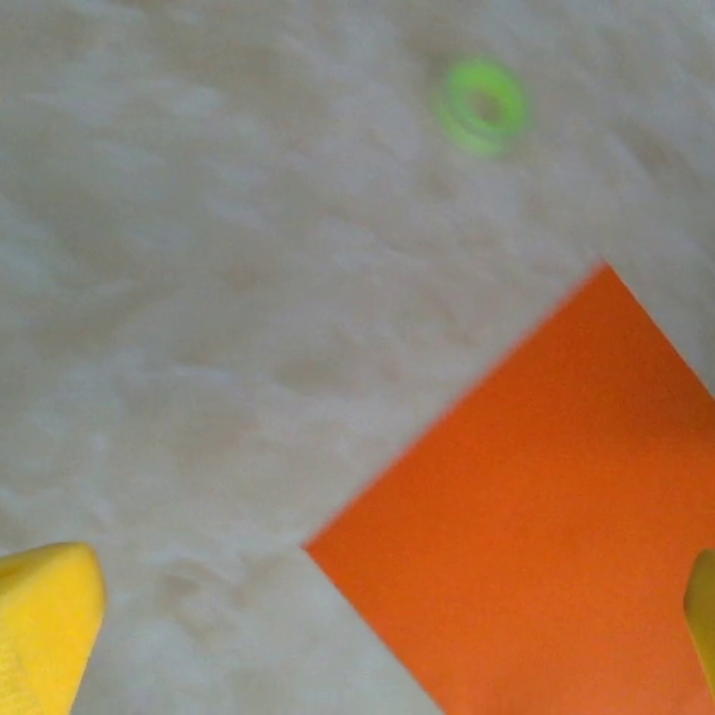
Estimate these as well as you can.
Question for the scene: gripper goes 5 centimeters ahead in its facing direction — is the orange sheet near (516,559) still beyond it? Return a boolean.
True
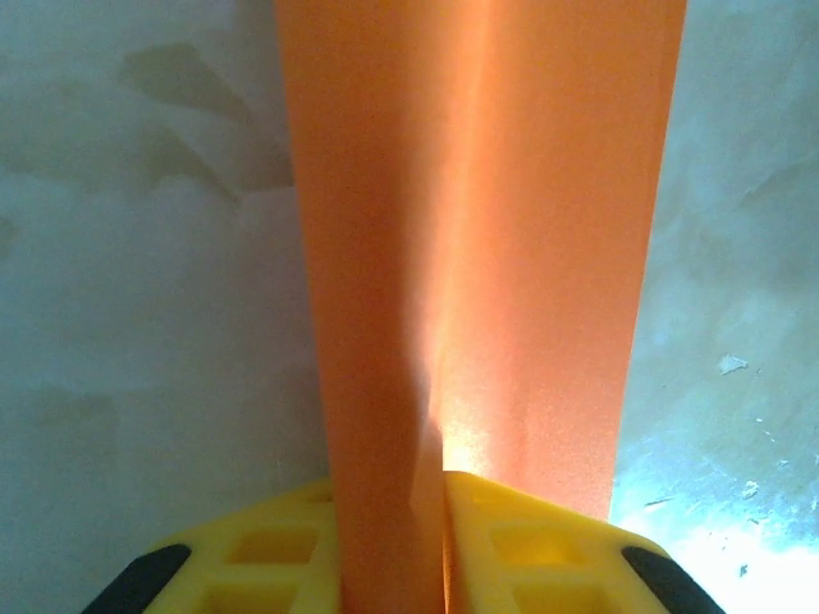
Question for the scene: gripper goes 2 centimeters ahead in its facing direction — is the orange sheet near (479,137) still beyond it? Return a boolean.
False
